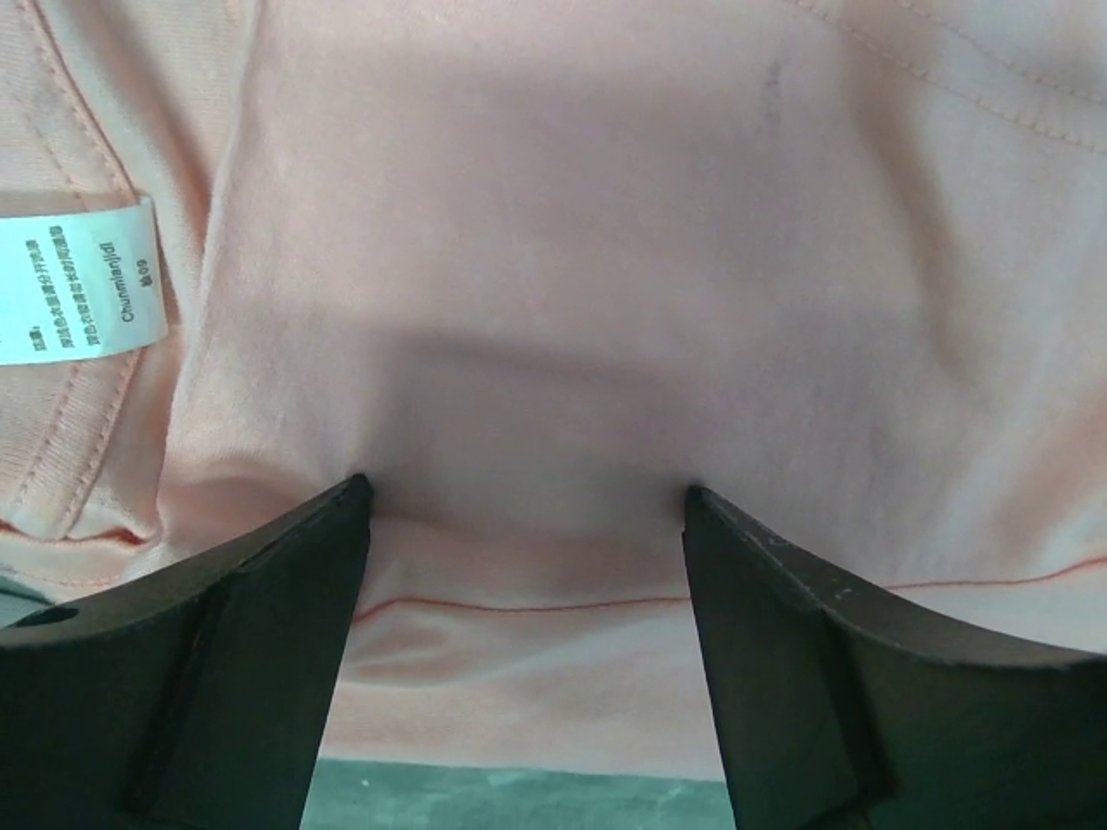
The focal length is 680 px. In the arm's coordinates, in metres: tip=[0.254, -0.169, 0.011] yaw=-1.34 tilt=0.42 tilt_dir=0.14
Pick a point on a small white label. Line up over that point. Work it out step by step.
Small white label: pixel (78, 272)
Where the gripper would land: (524, 492)
Error right in the picture ≈ -0.081 m
Error up in the picture ≈ 0.051 m
Picture right, in the arm's axes = (cos(yaw), sin(yaw)) = (cos(-1.34), sin(-1.34)) = (0.229, -0.973)
Picture up, in the arm's axes = (-sin(yaw), cos(yaw)) = (0.973, 0.229)
Move = error right × picture right + error up × picture up = -0.081 × (0.229, -0.973) + 0.051 × (0.973, 0.229) = (0.031, 0.090) m
Target = tip + move = (0.254, -0.169) + (0.031, 0.090) = (0.285, -0.079) m
Distance to move = √(0.031² + 0.090²) = 0.095 m
Already lined up (within 0.02 m)? 0.095 ≥ 0.02, so no
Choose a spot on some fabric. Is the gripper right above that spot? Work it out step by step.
Fabric: pixel (543, 263)
Where the gripper would land: (524, 492)
Error right in the picture ≈ 0.004 m
Error up in the picture ≈ 0.051 m
Picture right, in the arm's axes = (cos(yaw), sin(yaw)) = (cos(-1.34), sin(-1.34)) = (0.229, -0.973)
Picture up, in the arm's axes = (-sin(yaw), cos(yaw)) = (0.973, 0.229)
Move = error right × picture right + error up × picture up = 0.004 × (0.229, -0.973) + 0.051 × (0.973, 0.229) = (0.051, 0.008) m
Target = tip + move = (0.254, -0.169) + (0.051, 0.008) = (0.305, -0.161) m
Distance to move = √(0.051² + 0.008²) = 0.052 m
Lined up (within 0.02 m)? 0.052 ≥ 0.02, so no
